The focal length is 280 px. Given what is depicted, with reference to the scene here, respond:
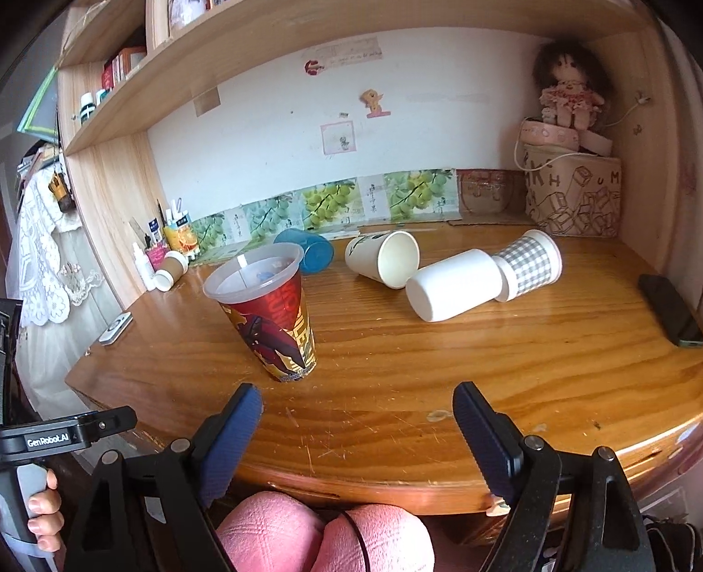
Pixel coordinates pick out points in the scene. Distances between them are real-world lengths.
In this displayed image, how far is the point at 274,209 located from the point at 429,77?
47.2 cm

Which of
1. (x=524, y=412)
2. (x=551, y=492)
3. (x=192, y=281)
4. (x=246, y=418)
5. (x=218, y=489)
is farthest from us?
(x=192, y=281)

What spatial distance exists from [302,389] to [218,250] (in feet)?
1.972

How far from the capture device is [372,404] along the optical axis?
216 millimetres

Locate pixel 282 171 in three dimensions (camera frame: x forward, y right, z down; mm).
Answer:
(609, -162, -270)

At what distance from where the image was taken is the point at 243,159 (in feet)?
1.985

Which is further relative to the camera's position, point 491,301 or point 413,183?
point 413,183

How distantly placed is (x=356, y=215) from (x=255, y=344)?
47.2 centimetres

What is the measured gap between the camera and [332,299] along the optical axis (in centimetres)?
37.2

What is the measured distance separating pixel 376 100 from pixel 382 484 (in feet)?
2.024

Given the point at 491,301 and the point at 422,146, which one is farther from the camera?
the point at 422,146

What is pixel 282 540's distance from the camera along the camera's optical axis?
7.46 inches

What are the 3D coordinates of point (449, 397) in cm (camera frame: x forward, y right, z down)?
(20.4, 7.9, 8.9)

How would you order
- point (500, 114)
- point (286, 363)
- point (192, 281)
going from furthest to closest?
point (192, 281) → point (500, 114) → point (286, 363)

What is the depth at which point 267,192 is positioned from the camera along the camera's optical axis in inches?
25.30

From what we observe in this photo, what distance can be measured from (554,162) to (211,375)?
1.984 feet

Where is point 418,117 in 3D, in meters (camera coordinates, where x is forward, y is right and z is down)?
(0.494, 0.135, -0.351)

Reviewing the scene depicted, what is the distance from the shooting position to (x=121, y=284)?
53.8 centimetres

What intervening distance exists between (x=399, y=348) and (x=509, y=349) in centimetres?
10.9

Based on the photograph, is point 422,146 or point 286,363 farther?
point 422,146

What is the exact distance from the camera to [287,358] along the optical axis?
0.237 meters

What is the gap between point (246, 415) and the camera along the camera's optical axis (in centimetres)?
9.1

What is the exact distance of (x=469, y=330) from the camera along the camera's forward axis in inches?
10.44
